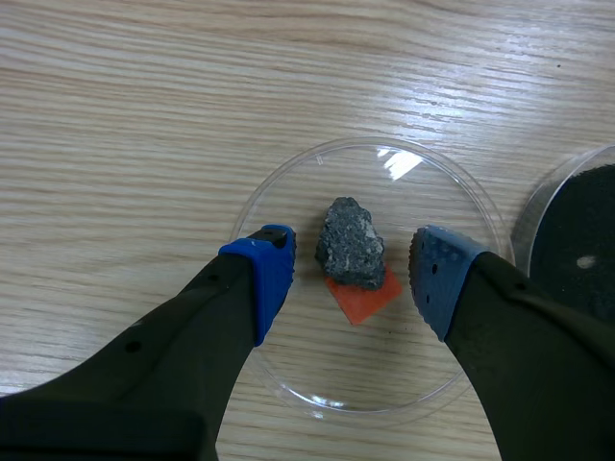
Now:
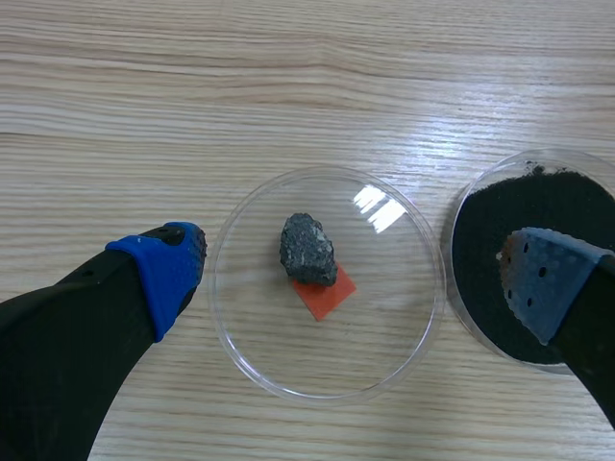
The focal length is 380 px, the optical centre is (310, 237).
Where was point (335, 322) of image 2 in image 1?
[374, 328]
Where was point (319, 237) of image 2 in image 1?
[368, 234]
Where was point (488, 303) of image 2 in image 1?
hidden
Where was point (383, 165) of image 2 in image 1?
[449, 137]
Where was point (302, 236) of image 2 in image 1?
[347, 232]
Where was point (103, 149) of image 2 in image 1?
[91, 93]
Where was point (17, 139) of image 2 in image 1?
out of view
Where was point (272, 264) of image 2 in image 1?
[302, 255]
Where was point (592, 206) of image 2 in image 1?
out of view
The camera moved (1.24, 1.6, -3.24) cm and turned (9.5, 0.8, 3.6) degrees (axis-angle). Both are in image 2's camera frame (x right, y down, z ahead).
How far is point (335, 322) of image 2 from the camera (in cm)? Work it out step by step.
Match in image 1: (374, 328)
Lens distortion: small
With the camera's turn undone = (374, 328) rotated by (-9.5, -0.8, -3.6) degrees = (380, 393)
Disparity in y = 393 - 322 = 71 px
Pixels from centre = 393 - 237 = 156 px
Depth = (focal length × move down - pixels from centre × move ahead) / disparity = (380 × 1.6 - 156 × (-3.24)) / 71 = (608 - (-505.44)) / 71 = 1113.44 / 71 = 15.7 cm
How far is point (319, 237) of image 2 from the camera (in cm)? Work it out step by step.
Match in image 1: (368, 234)
Lens distortion: small
With the camera's turn undone = (368, 234) rotated by (-9.5, -0.8, -3.6) degrees = (365, 294)
Disparity in y = 294 - 237 = 57 px
Pixels from centre = 294 - 237 = 57 px
Depth = (focal length × move down - pixels from centre × move ahead) / disparity = (380 × 1.6 - 57 × (-3.24)) / 57 = (608 - (-184.68)) / 57 = 792.68 / 57 = 13.9 cm
